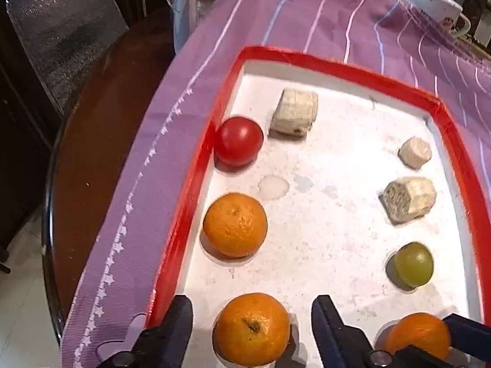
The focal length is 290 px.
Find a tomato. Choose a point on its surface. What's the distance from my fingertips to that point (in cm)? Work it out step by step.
Where the fingertips would meet: pixel (251, 301), depth ≈ 13.1 cm
Tomato: pixel (239, 138), depth ≈ 17.5 cm
Forward = object depth − fingertip depth = 17.5 − 13.1 = 4.4 cm
Right of the fingertips ≈ -0.8 cm
Down from the fingertips ≈ -8.9 cm
Straight-line distance = √(forward² + right² + down²) = √(4.4² + (-0.8)² + (-8.9)²) = 10.0 cm
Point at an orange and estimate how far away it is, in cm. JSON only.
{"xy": [252, 329], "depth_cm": 11.9}
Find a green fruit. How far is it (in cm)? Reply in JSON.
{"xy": [414, 263], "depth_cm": 15.0}
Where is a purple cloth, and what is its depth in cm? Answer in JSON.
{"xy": [334, 26], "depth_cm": 26.5}
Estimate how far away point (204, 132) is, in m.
0.17
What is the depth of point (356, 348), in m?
0.08
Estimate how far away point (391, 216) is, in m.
0.18
